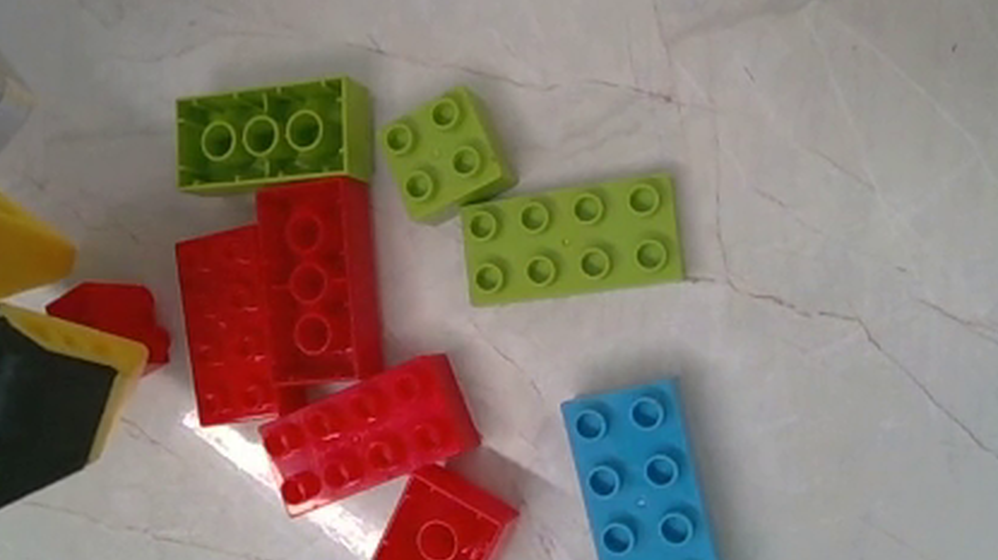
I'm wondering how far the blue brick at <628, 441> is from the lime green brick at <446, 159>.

It comes to 9.8 centimeters.

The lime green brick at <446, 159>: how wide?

Looks like 3.4 centimeters.

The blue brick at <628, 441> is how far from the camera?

Maybe 26.3 centimeters.

